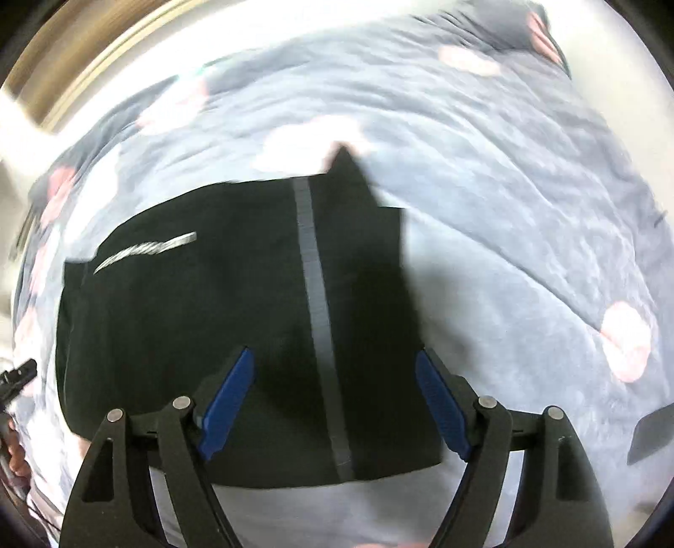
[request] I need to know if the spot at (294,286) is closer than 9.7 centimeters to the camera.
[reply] Nope
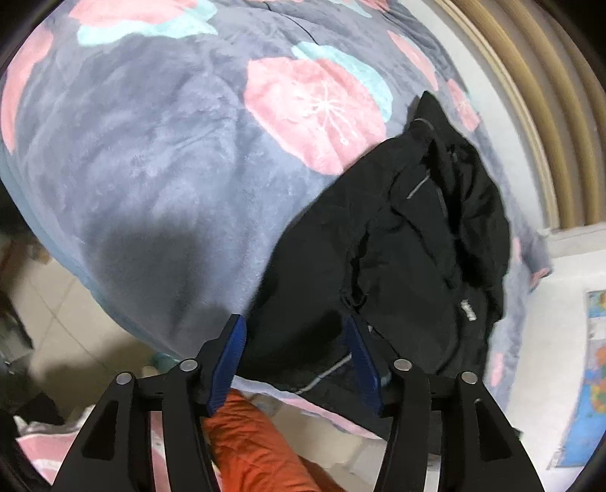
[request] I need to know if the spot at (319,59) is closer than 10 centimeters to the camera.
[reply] Nope
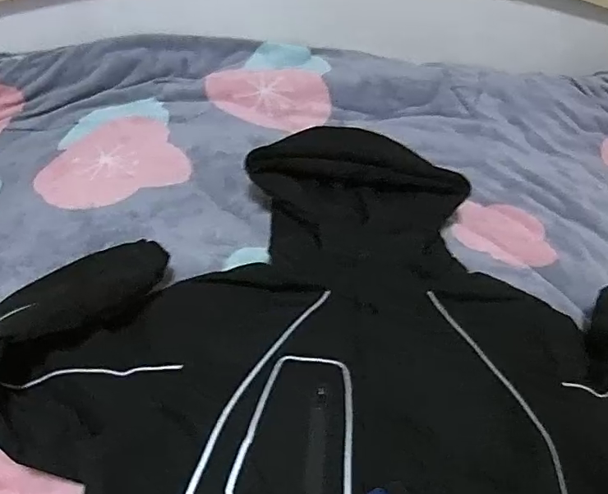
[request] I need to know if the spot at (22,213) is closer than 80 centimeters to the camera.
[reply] Yep
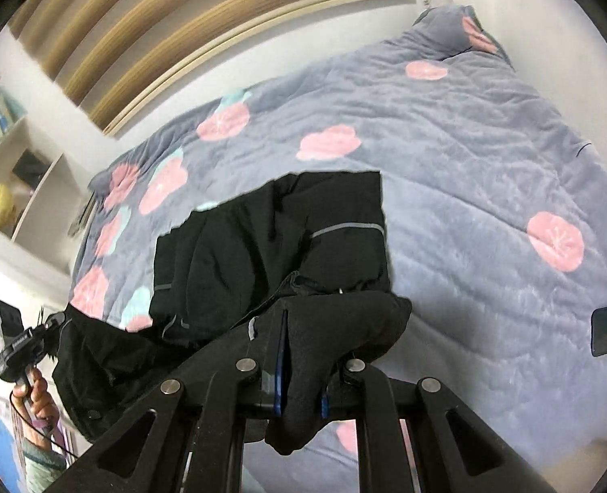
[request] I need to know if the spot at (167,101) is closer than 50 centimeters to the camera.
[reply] Nope
